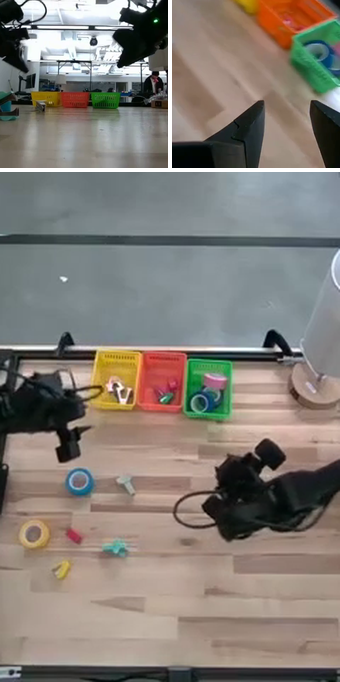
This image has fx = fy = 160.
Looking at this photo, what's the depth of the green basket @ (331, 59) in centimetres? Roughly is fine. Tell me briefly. It's roughly 28 centimeters from the lens.
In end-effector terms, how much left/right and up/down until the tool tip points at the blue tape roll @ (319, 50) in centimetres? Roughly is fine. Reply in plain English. 7 centimeters right and 0 centimeters up to line up with the blue tape roll @ (319, 50).
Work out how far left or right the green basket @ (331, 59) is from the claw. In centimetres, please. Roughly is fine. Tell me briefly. For the green basket @ (331, 59): 9 centimeters right.
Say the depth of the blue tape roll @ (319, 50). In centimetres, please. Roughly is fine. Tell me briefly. Close to 30 centimeters.
